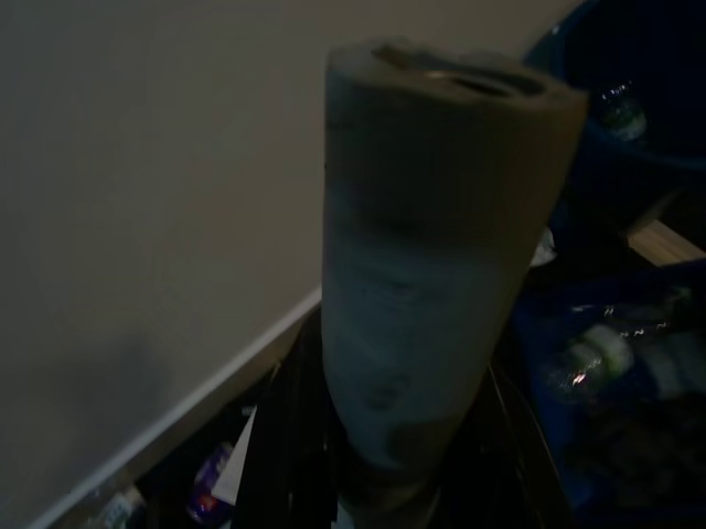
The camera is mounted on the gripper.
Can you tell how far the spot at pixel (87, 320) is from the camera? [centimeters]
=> 37.5 centimeters.
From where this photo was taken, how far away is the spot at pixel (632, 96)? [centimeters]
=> 63.0 centimeters.
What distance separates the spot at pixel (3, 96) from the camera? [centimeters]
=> 22.5 centimeters.
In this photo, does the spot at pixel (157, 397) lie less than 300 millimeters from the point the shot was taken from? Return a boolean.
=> False
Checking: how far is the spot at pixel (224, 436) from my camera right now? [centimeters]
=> 63.8 centimeters.
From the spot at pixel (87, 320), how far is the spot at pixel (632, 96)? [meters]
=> 0.721 meters.
